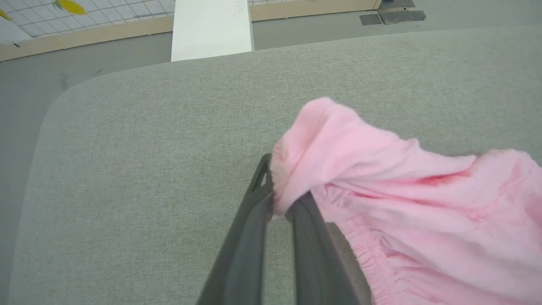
Q: Looking at this photo, what's the depth of the spot at [62, 160]?
(1) 244mm
(2) 1159mm
(3) 112mm
(4) 531mm
A: (1)
Q: Is the spot at [469, 39] more in the foreground than the spot at [54, 293]?
(1) Yes
(2) No
A: (2)
Q: The spot at [447, 284] to the spot at [62, 160], how far?
(1) 4005mm
(2) 436mm
(3) 913mm
(4) 1912mm
A: (2)
Q: Which is further into the scene, the spot at [369, 116] or the spot at [75, 90]?
(1) the spot at [75, 90]
(2) the spot at [369, 116]
A: (1)
Q: Can you tell me which is farther away, the spot at [447, 284] or the spot at [271, 54]?
(1) the spot at [271, 54]
(2) the spot at [447, 284]
A: (1)
